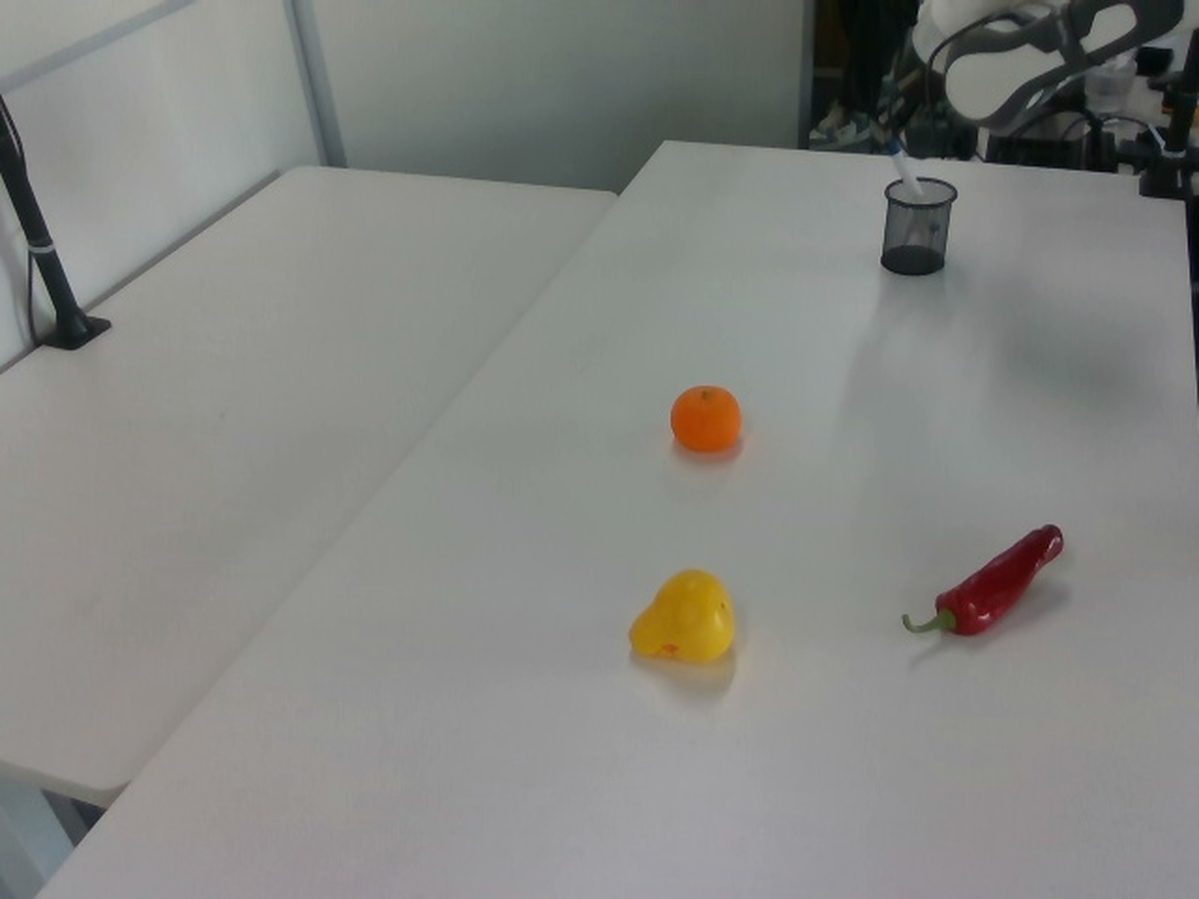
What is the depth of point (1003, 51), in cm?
110.4
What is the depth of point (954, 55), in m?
1.149
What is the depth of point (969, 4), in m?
1.192
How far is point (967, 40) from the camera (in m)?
1.136
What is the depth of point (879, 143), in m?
1.445
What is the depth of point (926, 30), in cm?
126.1
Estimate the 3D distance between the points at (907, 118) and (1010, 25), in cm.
26.0
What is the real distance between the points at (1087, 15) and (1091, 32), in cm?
1.5
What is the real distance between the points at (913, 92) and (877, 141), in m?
0.119
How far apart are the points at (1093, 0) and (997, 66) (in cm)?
11.0
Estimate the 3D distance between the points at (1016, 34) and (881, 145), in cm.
36.0
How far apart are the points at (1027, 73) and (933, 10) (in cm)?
19.7
